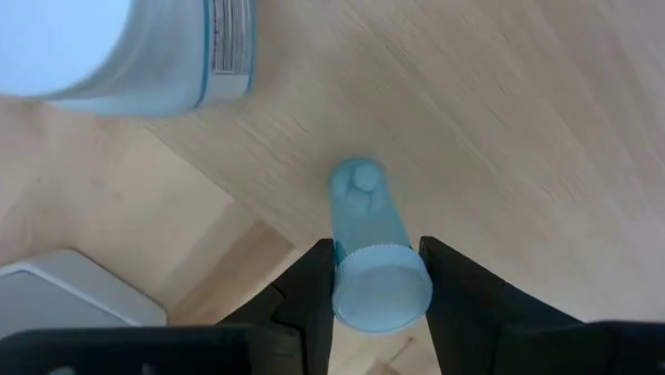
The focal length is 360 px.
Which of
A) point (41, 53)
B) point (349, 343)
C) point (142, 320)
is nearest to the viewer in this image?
point (41, 53)

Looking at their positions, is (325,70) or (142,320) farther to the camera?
(142,320)

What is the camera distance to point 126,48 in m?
0.057

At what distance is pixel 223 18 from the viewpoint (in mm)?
91

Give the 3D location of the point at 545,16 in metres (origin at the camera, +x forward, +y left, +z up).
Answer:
(0.127, -0.077, 0.061)

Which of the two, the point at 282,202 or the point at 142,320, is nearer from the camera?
the point at 282,202

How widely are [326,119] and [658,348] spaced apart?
118mm

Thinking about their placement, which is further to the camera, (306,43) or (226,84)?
(306,43)

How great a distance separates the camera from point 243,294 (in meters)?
0.215

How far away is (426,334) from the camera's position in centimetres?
22.3

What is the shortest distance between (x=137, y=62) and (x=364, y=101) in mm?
87

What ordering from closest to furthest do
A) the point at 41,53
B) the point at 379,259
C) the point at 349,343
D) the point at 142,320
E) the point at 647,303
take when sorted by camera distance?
the point at 41,53
the point at 379,259
the point at 647,303
the point at 142,320
the point at 349,343

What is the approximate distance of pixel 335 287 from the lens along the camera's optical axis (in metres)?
0.086

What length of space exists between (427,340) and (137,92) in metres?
0.215

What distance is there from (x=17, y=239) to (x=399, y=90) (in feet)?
0.731

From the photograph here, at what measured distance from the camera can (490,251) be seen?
15.6 centimetres

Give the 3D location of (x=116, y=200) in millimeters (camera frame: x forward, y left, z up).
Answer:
(197, 117, -7)

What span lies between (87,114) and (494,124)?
0.629ft

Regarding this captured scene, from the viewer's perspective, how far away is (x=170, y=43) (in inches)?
2.68

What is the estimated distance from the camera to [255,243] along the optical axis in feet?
0.670

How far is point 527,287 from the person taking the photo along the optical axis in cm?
16.1

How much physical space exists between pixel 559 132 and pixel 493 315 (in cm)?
10.9

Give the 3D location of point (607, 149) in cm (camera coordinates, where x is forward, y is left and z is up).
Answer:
(14.1, -11.1, 1.5)
